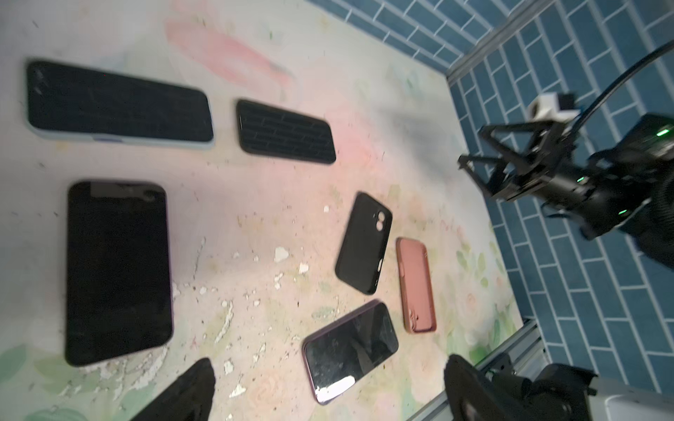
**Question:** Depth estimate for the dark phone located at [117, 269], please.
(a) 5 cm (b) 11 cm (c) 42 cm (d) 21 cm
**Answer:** (d) 21 cm

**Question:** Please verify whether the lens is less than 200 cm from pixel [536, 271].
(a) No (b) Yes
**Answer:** (b) Yes

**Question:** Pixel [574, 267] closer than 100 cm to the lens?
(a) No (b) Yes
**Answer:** (b) Yes

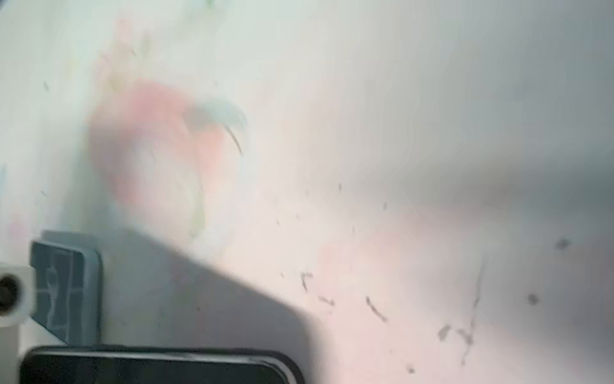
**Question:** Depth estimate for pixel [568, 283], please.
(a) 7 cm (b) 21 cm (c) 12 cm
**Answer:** (c) 12 cm

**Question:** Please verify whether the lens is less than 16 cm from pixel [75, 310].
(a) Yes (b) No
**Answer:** (b) No

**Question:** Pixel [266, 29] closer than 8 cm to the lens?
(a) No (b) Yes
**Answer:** (a) No

